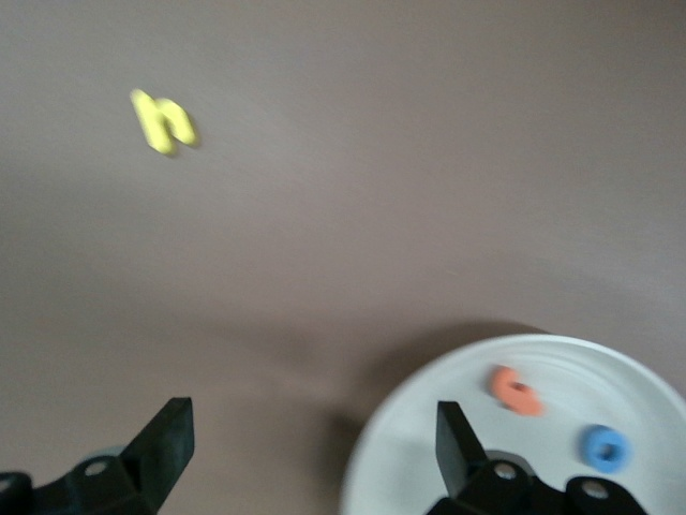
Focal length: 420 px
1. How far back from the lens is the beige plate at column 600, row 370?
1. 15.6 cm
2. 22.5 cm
2
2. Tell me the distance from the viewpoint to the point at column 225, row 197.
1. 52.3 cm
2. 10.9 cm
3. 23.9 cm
3
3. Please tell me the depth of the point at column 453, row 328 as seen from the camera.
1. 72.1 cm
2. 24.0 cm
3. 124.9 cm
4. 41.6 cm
2
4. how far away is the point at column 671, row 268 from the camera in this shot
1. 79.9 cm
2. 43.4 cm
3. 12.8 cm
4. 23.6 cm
4
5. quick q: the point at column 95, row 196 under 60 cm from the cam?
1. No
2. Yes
2
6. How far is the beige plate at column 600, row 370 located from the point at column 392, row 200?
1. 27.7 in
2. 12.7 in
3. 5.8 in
3
